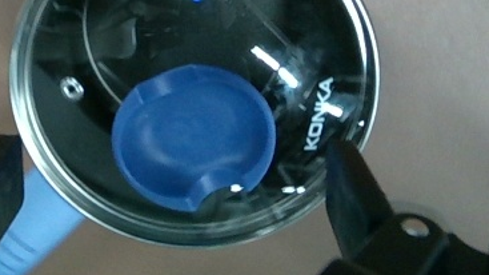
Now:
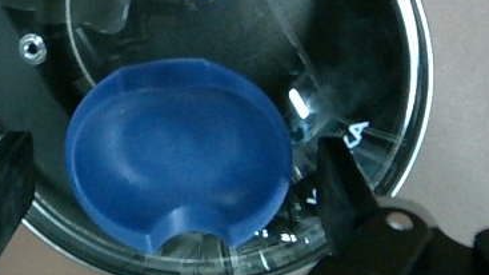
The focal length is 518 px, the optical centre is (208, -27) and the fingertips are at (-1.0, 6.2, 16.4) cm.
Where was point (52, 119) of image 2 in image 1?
[99, 139]
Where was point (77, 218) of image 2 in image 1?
[138, 209]
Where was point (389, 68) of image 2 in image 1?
[337, 33]
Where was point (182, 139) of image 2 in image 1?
[194, 124]
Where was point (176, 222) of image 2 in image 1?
[206, 184]
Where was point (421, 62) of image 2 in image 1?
[358, 24]
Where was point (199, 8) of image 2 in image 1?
[193, 16]
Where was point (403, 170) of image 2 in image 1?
[373, 98]
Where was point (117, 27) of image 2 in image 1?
[131, 51]
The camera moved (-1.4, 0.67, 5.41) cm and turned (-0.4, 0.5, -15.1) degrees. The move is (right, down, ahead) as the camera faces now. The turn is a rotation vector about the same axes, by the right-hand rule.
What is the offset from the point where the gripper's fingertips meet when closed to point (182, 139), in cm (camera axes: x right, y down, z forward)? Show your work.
Match in image 1: (194, 124)
Lens distortion: small
Without the rotation = (194, 124) rotated by (0.4, -0.5, 15.1) degrees = (151, 111)
Shift in x = 151 - 182 = -31 px
Pixels from centre = 151 - 208 = -57 px
Depth = (focal length * move right - pixels from centre * move ahead) / shift = (518 * (-1.4) - (-57) * 5.41) / (-31) = (-725.2 - (-308.37)) / (-31) = -416.83 / (-31) = 13.4 cm
Right of the camera = (x - centre x) * depth / focal length = (182 - 208) * 13.4 / 518 = -0.7 cm
Down from the camera = (y - centre y) * depth / focal length = (139 - (-27)) * 13.4 / 518 = 4.3 cm
Offset = (right, down, depth) - fingertips = (-0.7, 4.3, 13.4) - (-1.0, 6.2, 16.4) = (0.3, -1.9, -3.0) cm
Would closing now pinch that exact spot? no
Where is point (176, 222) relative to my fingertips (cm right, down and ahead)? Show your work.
Match in image 1: (206, 184)
Lens distortion: small
Without the rotation = (206, 184) rotated by (0.4, -0.5, 15.1) degrees = (147, 172)
Shift in y = 172 - 222 = -50 px
Pixels from centre = 172 - (-27) = 199 px
Depth = (focal length * move down - pixels from centre * move ahead) / shift = (518 * 0.67 - 199 * 5.41) / (-50) = (347.06 - 1076.59) / (-50) = -729.53 / (-50) = 14.6 cm
Right of the camera = (x - centre x) * depth / focal length = (176 - 208) * 14.6 / 518 = -0.9 cm
Down from the camera = (y - centre y) * depth / focal length = (222 - (-27)) * 14.6 / 518 = 7.0 cm
Offset = (right, down, depth) - fingertips = (-0.9, 7.0, 14.6) - (-1.0, 6.2, 16.4) = (0.1, 0.8, -1.8) cm
Would closing now pinch that exact spot? yes
